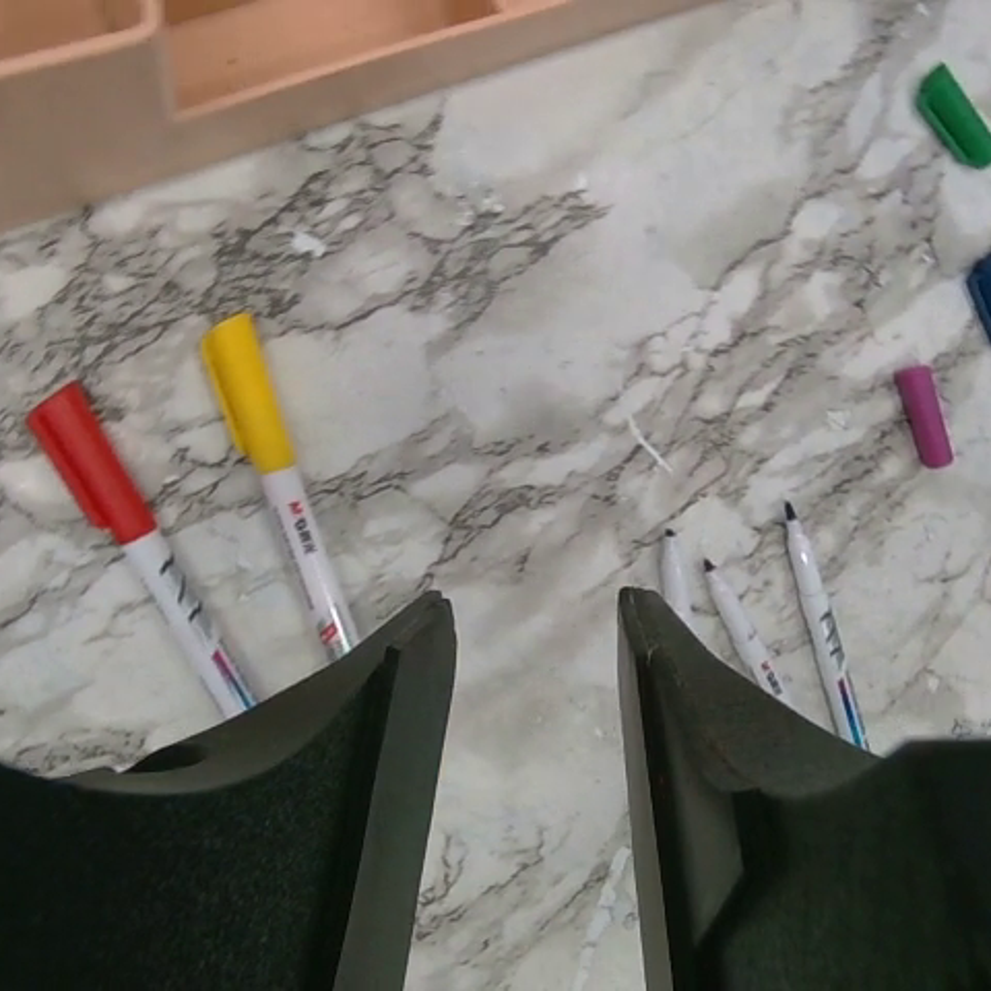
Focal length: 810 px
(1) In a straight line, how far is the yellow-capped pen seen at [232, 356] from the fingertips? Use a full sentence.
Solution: The straight-line distance between the gripper tips and the yellow-capped pen seen at [232, 356] is 0.116 m.
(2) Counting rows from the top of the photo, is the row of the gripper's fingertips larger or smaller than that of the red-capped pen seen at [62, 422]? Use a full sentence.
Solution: The row number is larger for the gripper's fingertips.
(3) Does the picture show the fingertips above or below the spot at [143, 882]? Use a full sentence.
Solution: In the picture, the fingertips are above the spot at [143, 882].
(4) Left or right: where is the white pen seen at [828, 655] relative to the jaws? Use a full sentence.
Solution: In this image, the white pen seen at [828, 655] sits on the gripper's right.
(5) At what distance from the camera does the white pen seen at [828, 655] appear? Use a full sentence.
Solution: The camera depth at the white pen seen at [828, 655] is 0.300 m.
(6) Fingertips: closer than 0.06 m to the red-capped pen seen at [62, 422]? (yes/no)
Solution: no
